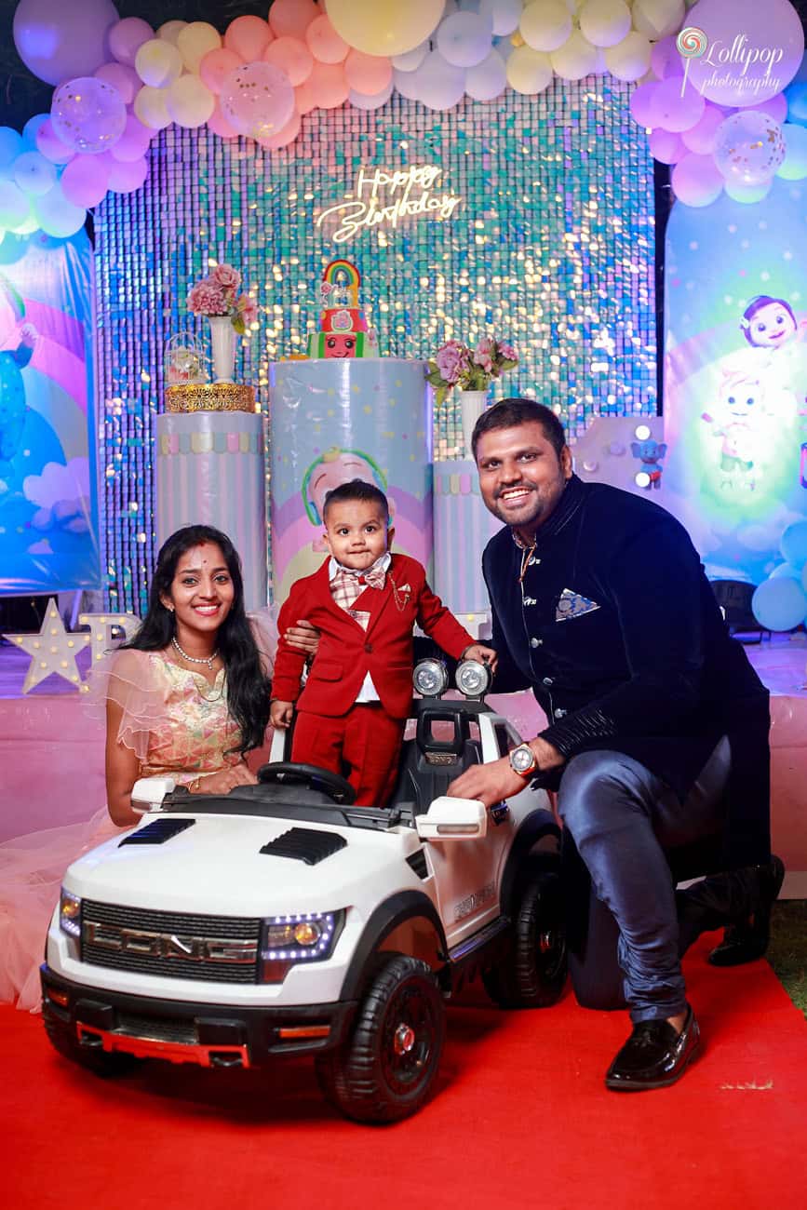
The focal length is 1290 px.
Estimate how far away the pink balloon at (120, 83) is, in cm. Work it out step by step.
Edge pixels: (98, 69), (134, 101)
Physical size ≈ 29.3 cm
Size in pixels = √((134 − 98)² + (101 − 69)²) = 48 px
Distance = focal length × physical size ÷ size in pixels = 1290 × 29.3 ÷ 48 = 787.4 cm
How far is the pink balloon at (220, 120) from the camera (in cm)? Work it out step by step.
Edge pixels: (216, 99), (237, 138)
Physical size ≈ 28.0 cm
Size in pixels = √((237 − 216)² + (138 − 99)²) = 44 px
Distance = focal length × physical size ÷ size in pixels = 1290 × 28.0 ÷ 44 = 820.9 cm
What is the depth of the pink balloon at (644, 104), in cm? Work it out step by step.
Edge pixels: (645, 81), (645, 128)
Physical size ≈ 28.4 cm
Size in pixels = 128 − 81 = 47 px
Distance = focal length × physical size ÷ size in pixels = 1290 × 28.4 ÷ 47 = 779.5 cm
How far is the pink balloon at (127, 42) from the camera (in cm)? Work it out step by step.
Edge pixels: (141, 19), (114, 60)
Physical size ≈ 30.1 cm
Size in pixels = √((141 − 114)² + (60 − 19)²) = 49 px
Distance = focal length × physical size ÷ size in pixels = 1290 × 30.1 ÷ 49 = 792.4 cm
